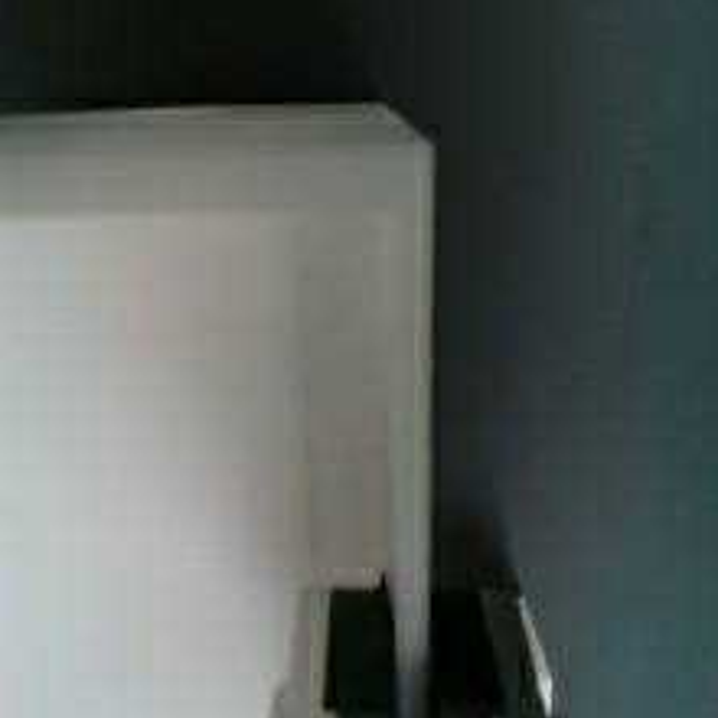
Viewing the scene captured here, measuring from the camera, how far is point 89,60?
0.17 metres

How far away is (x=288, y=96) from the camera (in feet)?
0.56

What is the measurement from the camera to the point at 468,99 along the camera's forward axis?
0.17m

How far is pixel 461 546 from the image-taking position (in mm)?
199

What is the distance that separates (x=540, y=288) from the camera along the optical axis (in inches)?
7.21

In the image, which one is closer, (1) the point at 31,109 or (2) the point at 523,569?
(1) the point at 31,109

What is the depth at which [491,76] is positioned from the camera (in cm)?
17.2

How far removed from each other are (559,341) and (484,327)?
28 millimetres

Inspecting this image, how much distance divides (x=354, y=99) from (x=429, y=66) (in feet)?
0.08

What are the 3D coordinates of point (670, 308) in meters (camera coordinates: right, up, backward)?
(0.113, 0.010, -0.185)

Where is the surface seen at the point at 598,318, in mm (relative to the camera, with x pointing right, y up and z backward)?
(87, 8, -186)

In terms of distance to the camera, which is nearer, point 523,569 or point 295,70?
point 295,70

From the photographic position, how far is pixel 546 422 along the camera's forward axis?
192 mm

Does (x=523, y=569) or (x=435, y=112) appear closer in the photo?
(x=435, y=112)

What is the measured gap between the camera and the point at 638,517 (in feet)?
0.65

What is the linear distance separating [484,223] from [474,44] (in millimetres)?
34

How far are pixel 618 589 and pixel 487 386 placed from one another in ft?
0.24

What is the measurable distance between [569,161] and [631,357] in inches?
1.90

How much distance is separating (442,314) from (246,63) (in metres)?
0.08

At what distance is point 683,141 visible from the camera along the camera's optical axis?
6.93 inches

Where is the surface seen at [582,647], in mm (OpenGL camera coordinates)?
(90, -65, -207)
